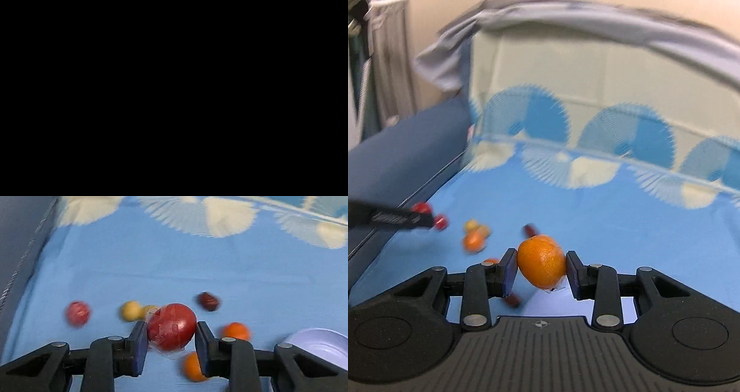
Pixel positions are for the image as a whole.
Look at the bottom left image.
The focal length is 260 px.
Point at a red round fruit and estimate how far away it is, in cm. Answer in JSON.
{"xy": [172, 323], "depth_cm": 14.8}
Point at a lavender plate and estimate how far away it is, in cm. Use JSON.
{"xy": [336, 354], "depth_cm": 32.7}
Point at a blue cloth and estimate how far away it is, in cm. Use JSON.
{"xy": [284, 275], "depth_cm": 45.2}
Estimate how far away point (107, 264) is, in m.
0.413
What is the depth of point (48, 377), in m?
0.068
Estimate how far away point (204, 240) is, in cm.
49.2
